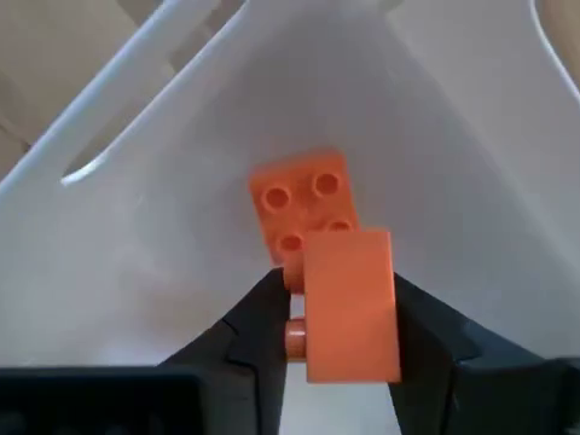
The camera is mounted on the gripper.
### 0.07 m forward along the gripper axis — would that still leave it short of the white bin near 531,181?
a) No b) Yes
a) No

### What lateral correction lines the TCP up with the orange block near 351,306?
Right 0.001 m.

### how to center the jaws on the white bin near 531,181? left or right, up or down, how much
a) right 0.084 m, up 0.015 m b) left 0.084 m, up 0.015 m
a) right 0.084 m, up 0.015 m

